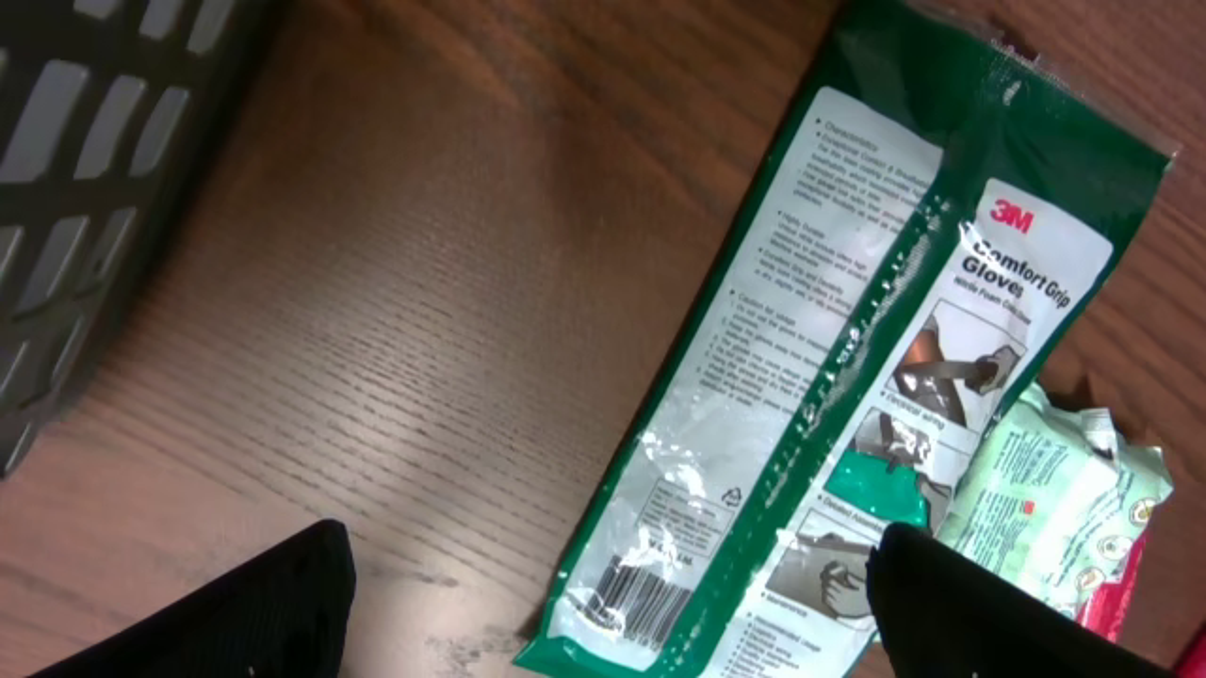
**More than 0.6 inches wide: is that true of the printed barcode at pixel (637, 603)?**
yes

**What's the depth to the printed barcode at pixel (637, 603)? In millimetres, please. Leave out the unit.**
251

